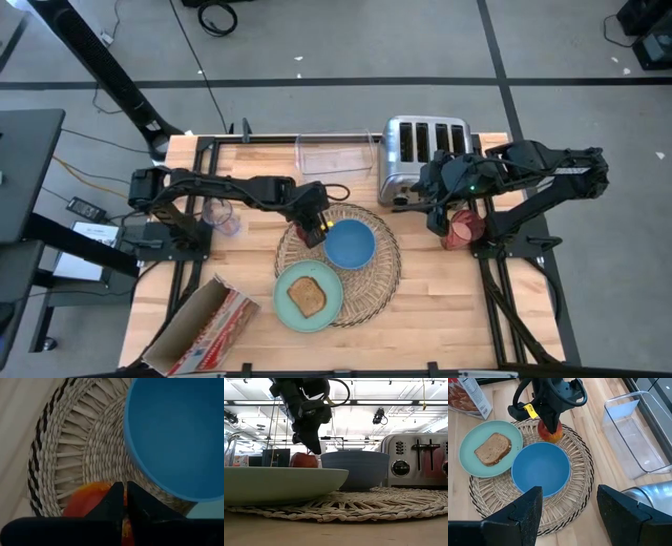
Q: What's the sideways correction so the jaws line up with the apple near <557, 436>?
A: 0.5 in left
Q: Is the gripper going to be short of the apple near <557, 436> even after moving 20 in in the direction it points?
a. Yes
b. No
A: b
